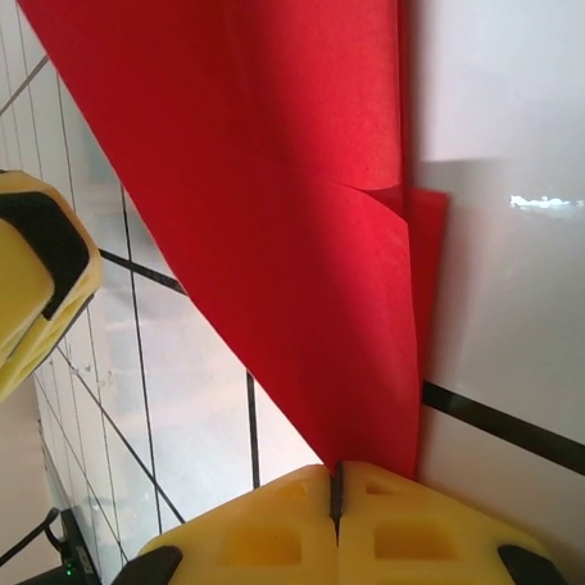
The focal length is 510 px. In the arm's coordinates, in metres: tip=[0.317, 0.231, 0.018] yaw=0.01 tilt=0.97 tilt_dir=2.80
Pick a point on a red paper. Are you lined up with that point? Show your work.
Red paper: at (243, 110)
Where the gripper would land if lowered straight down: (368, 480)
Error right in the image: about -0.012 m
Error up in the image: about 0.068 m
Image right, in the arm's axes = (cos(yaw), sin(yaw)) = (cos(0.01), sin(0.01)) = (1.000, 0.010)
Image up, in the arm's axes = (-sin(yaw), cos(yaw)) = (-0.010, 1.000)
Move = error right * image right + error up * image up = -0.012 * (1.000, 0.010) + 0.068 * (-0.010, 1.000) = (-0.013, 0.068) m
Target = tip + move = (0.317, 0.231) + (-0.013, 0.068) = (0.304, 0.299) m
Distance to move = sqrt((-0.013)^2 + 0.068^2) = 0.069 m
Lined up (within 0.02 m)? 0.069 >= 0.02, so no
